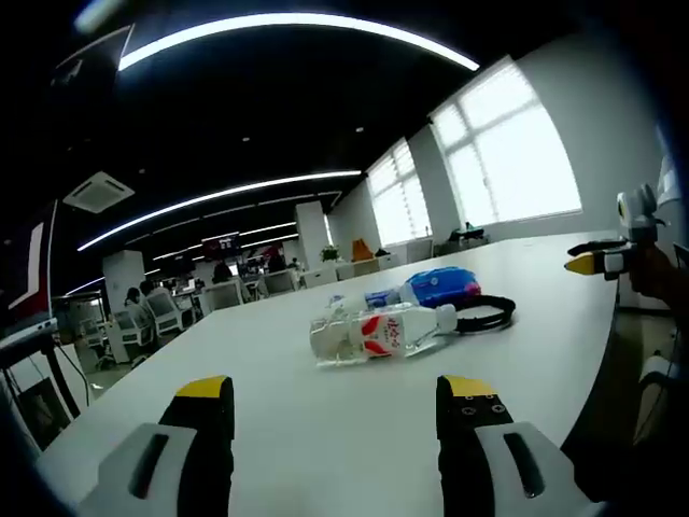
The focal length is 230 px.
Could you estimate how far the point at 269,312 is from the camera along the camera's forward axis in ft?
2.40

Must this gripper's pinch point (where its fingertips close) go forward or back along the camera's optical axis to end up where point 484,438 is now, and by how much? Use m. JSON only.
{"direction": "back", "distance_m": 0.076}

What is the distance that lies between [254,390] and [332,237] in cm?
527.0

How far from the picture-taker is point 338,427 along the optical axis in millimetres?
157

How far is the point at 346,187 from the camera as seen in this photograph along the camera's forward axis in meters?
5.09

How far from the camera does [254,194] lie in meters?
4.36

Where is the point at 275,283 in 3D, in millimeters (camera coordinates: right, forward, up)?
(-868, 2903, -139)

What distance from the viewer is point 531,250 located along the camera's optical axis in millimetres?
739

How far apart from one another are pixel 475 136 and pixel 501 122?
43.7cm

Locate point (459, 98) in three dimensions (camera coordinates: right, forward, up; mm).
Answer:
(1515, 1985, 2244)

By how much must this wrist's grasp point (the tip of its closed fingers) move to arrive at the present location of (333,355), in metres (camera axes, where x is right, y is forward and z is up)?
(-0.007, 0.136, -0.048)

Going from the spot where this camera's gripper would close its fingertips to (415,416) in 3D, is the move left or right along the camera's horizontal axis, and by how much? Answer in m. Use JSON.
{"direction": "right", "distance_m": 0.061}

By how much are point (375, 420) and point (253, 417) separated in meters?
0.12

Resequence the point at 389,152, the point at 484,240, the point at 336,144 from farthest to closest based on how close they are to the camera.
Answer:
1. the point at 389,152
2. the point at 336,144
3. the point at 484,240

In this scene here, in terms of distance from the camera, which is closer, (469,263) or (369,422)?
(369,422)

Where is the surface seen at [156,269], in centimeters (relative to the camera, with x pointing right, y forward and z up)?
(-411.3, 385.4, 7.6)

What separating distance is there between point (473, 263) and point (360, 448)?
0.86 metres

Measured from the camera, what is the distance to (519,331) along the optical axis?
8.54 inches

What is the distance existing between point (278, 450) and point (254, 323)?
1.667 ft

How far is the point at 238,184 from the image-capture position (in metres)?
3.69

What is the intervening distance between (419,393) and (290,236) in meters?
5.14

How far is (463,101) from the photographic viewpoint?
195.6 cm

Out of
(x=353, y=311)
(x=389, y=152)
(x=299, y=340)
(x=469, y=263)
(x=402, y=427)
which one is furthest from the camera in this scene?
(x=389, y=152)

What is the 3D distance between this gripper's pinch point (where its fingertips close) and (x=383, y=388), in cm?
10.9

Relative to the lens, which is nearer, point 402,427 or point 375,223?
point 402,427

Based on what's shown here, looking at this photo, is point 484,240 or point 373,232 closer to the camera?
point 484,240

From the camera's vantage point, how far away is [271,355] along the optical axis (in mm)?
340
